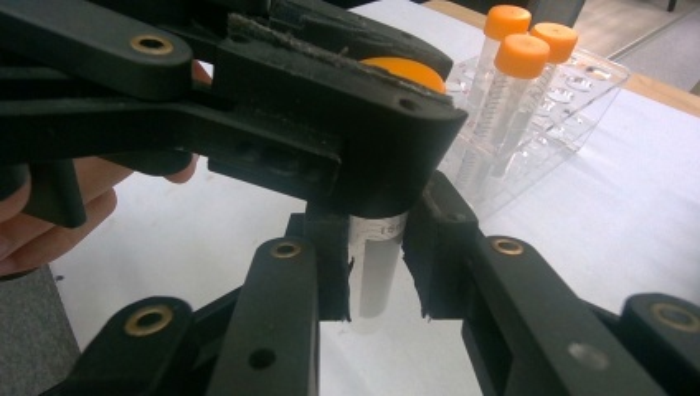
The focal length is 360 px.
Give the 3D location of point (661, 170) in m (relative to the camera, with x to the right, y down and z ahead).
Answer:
(0.251, -0.023, 0.285)

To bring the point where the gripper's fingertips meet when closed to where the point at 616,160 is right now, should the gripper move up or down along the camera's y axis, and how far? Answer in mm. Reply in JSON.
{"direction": "up", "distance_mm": 40}

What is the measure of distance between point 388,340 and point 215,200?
0.15 metres

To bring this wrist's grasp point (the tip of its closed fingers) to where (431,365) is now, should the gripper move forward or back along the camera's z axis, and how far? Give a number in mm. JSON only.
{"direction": "forward", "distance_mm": 67}

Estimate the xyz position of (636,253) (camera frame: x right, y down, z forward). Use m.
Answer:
(0.186, 0.035, 0.230)

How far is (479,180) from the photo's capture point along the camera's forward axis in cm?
19.4

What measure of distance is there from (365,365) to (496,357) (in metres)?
0.12

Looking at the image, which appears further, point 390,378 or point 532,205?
point 532,205

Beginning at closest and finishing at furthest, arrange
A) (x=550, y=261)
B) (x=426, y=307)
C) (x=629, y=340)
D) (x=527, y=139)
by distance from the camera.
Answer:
(x=629, y=340)
(x=426, y=307)
(x=527, y=139)
(x=550, y=261)

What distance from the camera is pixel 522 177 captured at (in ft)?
0.86

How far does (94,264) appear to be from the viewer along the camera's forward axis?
0.690 feet

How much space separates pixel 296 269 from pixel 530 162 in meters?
0.25

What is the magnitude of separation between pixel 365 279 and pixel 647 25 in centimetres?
318.7

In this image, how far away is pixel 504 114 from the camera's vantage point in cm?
17.4

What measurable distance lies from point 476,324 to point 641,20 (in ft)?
10.67

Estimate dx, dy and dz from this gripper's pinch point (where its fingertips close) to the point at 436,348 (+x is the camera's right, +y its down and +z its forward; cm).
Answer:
(3.7, 6.9, 7.2)

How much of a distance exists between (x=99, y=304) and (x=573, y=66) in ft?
1.10

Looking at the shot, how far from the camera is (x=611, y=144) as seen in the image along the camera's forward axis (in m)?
0.31

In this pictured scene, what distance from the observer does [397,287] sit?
0.681 ft

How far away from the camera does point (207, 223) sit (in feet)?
0.77

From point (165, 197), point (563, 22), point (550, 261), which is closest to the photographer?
point (550, 261)

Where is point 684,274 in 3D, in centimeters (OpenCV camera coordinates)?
(20.8, 4.7, 22.0)

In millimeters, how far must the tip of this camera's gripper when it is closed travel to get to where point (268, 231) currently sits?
134

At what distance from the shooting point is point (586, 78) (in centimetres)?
24.0

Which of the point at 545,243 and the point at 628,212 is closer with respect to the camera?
the point at 545,243

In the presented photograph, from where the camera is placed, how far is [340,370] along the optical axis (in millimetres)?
176

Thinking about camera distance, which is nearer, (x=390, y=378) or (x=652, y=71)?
(x=390, y=378)
